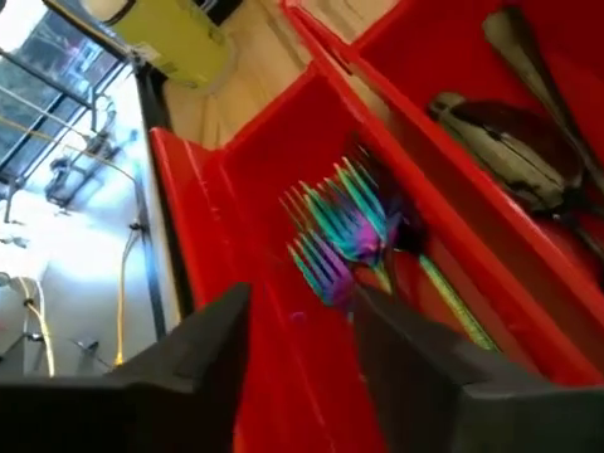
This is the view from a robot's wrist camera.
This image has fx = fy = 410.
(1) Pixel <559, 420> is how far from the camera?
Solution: 43 mm.
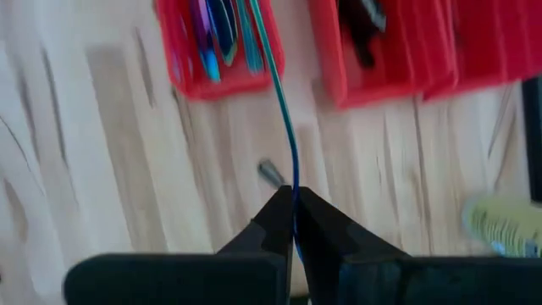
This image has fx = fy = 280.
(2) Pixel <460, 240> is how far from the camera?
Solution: 374 mm.
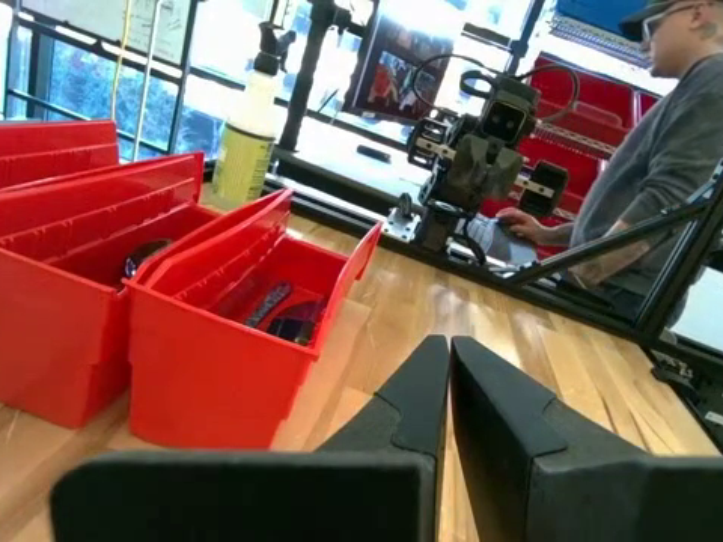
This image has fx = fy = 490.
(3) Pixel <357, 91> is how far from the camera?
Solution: 1130 mm.
